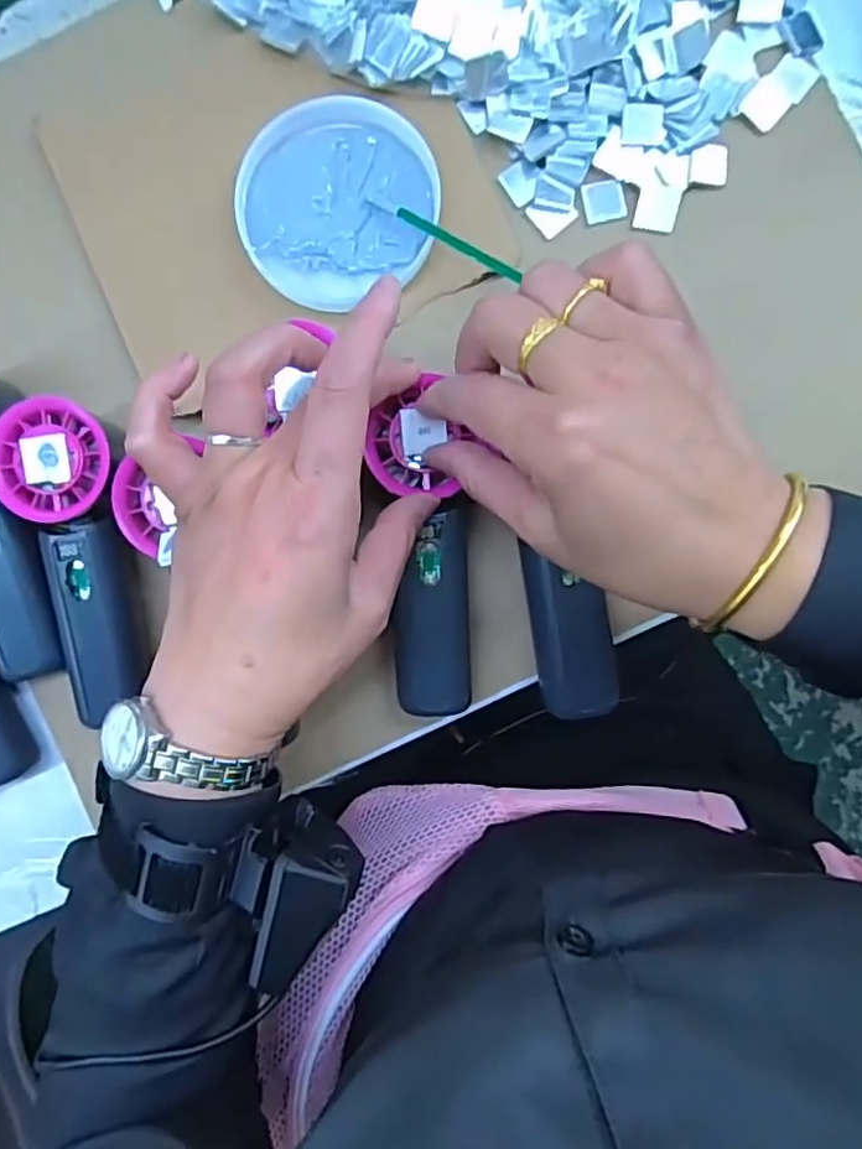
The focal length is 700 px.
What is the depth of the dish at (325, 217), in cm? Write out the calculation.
Edges: (337, 95), (337, 313)
Actual span: about 11.1 cm
Apparent span = 313 - 95 = 218 px
Depth = focal length * actual span / apparent span = 700 * 11.1 / 218 = 35.6 cm
